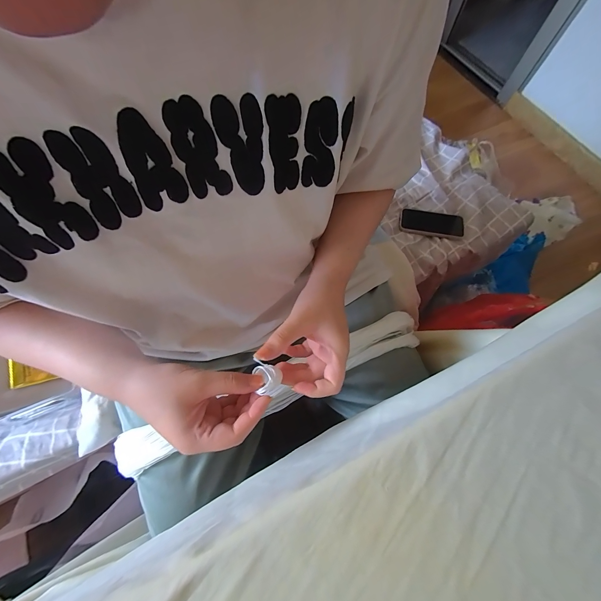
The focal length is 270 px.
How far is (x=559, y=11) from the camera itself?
3.924 feet

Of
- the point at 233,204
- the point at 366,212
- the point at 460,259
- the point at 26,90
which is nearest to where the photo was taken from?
the point at 26,90

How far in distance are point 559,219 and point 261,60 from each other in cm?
127.4

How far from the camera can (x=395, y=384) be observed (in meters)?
0.393

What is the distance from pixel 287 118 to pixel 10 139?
167mm

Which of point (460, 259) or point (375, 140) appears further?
point (460, 259)

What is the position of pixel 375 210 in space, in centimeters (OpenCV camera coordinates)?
(9.3, -11.2, 34.1)

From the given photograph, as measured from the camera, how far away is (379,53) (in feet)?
0.608

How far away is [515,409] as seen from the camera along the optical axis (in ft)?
0.613

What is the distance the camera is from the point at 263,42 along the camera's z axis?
16.1 centimetres

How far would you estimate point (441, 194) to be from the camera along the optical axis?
0.680m

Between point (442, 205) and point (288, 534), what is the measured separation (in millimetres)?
737

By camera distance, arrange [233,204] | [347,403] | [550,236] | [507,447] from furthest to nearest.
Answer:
[550,236], [347,403], [233,204], [507,447]

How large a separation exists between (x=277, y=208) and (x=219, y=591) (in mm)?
260

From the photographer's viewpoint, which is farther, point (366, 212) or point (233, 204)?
point (366, 212)

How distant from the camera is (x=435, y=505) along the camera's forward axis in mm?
166

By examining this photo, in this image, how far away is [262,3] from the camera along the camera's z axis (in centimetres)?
15.1

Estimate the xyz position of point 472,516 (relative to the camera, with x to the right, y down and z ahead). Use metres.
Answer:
(0.104, 0.130, 0.165)

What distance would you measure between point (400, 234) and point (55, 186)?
0.637 meters

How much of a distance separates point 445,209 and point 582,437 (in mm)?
617

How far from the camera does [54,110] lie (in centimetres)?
15.5

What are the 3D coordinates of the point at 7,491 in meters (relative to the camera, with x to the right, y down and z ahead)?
(-0.526, 0.342, 0.490)

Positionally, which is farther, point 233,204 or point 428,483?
point 233,204
